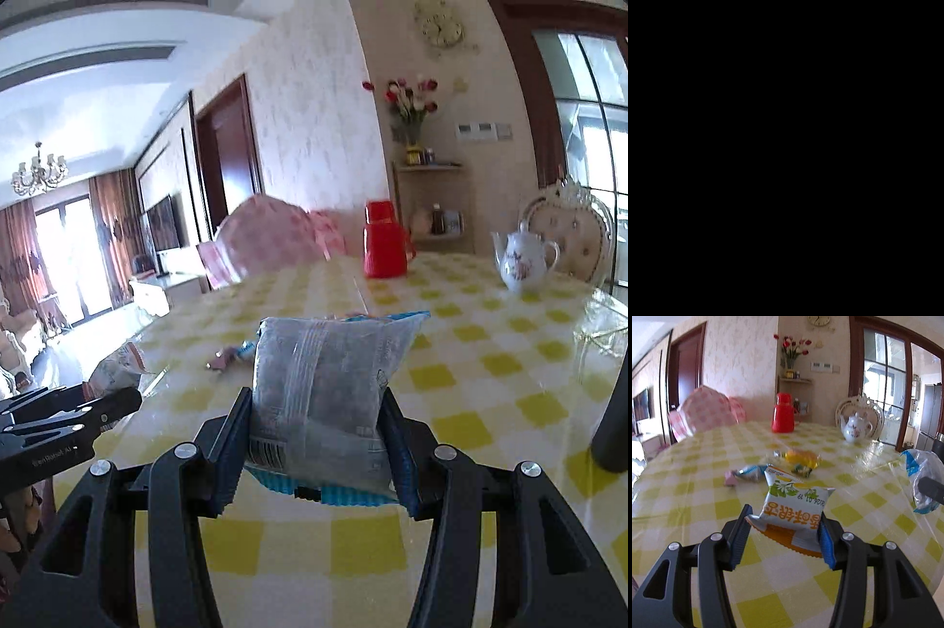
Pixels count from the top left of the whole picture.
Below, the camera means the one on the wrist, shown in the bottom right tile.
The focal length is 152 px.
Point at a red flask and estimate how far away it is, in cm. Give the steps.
Location: (783, 417)
Edge pixels: (773, 412), (794, 413)
Span in pixels = √((794 − 773)² + (413 − 412)²) = 21 px
Physical span ≈ 11.8 cm
Distance from the camera = focal length × physical span / span in pixels = 152 × 11.8 / 21 = 85.4 cm
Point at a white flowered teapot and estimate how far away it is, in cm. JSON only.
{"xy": [856, 430], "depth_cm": 72.1}
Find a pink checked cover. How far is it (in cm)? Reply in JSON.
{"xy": [705, 412], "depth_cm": 115.5}
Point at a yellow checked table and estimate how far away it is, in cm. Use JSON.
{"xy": [685, 481], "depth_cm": 36.8}
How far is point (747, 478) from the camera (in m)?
0.395
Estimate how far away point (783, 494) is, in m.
0.099
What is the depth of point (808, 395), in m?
1.525
